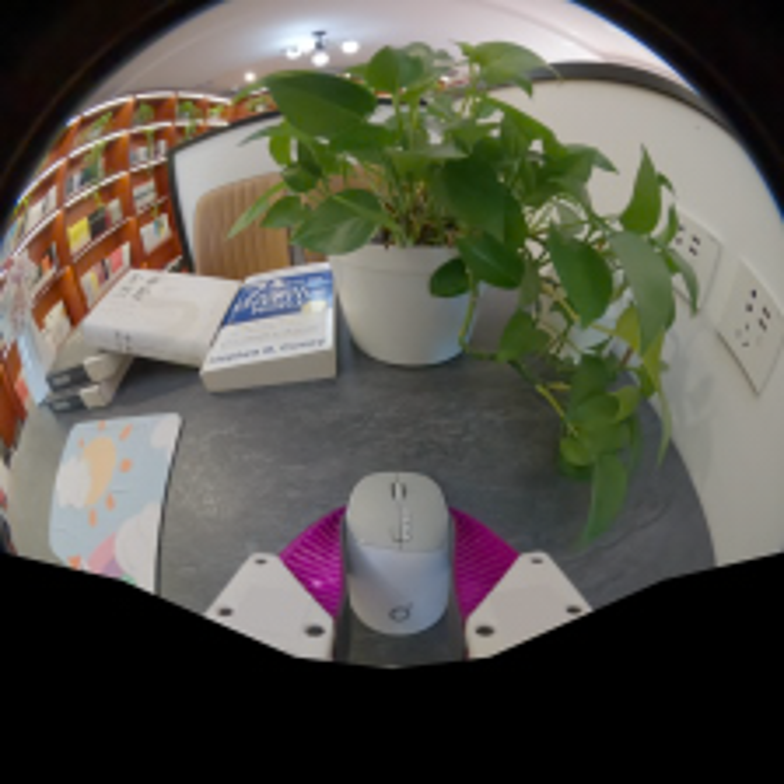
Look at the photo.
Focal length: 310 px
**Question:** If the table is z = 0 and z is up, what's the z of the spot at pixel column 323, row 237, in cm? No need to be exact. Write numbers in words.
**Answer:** fifteen centimetres

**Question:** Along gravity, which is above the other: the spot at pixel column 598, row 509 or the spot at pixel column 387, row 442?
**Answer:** the spot at pixel column 598, row 509

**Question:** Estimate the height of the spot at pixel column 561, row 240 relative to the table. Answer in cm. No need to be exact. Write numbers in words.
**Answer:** sixteen centimetres

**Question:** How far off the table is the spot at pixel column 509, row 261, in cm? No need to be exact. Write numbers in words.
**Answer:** fourteen centimetres

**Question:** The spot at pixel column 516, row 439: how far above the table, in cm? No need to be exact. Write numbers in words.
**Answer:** zero centimetres

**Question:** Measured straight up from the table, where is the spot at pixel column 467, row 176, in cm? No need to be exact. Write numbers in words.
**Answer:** eighteen centimetres

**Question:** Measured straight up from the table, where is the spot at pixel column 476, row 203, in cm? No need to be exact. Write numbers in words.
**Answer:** seventeen centimetres

